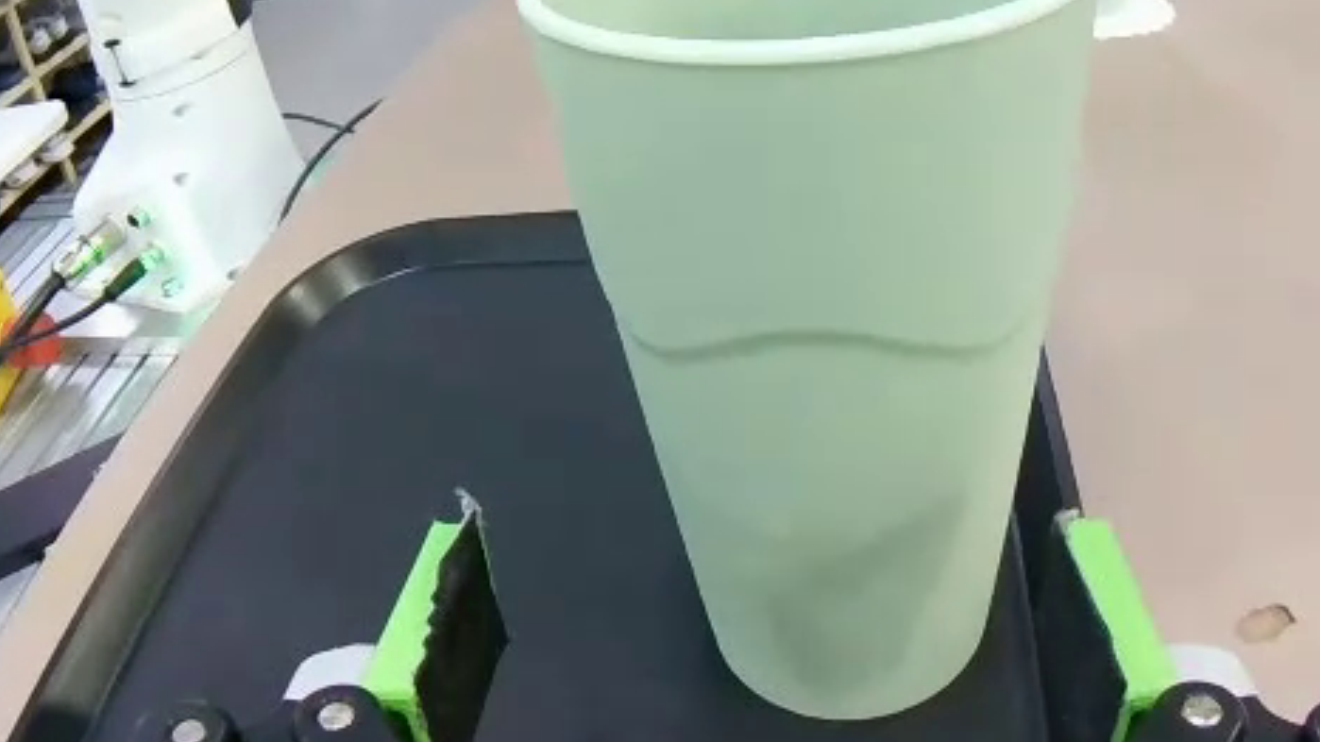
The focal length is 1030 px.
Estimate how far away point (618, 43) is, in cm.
12.1
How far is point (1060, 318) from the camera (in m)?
0.321
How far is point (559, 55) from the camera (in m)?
0.129
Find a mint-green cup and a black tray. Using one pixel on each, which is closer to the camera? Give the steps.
Mint-green cup: pixel (817, 77), depth ≈ 11.4 cm
Black tray: pixel (446, 358), depth ≈ 33.0 cm
Compare the depths: 11.4 < 33.0
Closer: mint-green cup
